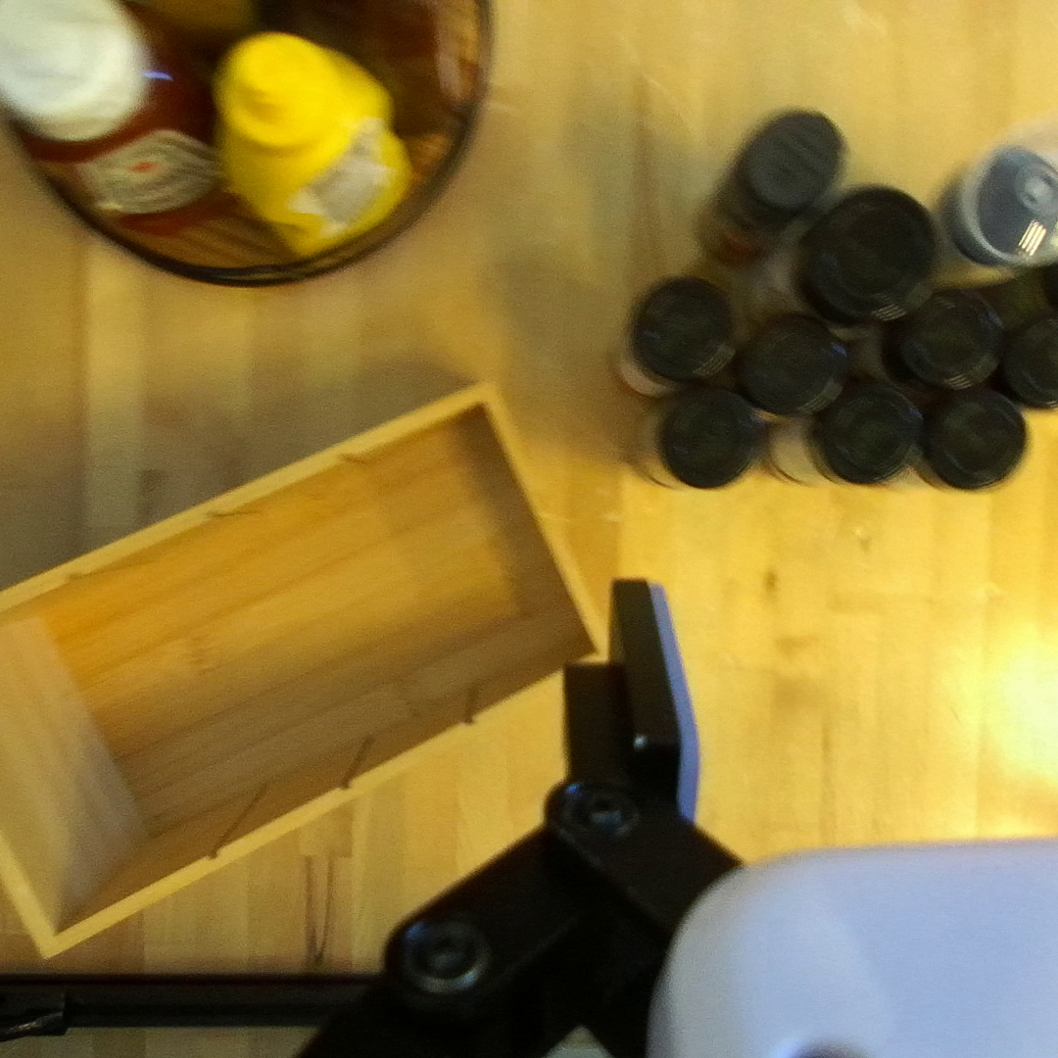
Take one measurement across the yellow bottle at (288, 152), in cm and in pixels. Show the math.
Actual size ≈ 6.9 cm
Edges: (243, 196), (369, 75)
Size in pixels = √((369 - 243)² + (196 - 75)²) = 175 px
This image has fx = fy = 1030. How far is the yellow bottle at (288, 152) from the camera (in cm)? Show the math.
Depth = focal length × actual size / size in pixels = 1030 × 6.9 / 175 = 40.6 cm
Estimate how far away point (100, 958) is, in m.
0.560
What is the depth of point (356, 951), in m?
0.561
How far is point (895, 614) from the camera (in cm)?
55.1
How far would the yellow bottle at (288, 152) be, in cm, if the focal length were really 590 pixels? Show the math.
Depth = focal length × actual size / size in pixels = 590 × 6.9 / 175 = 23.3 cm
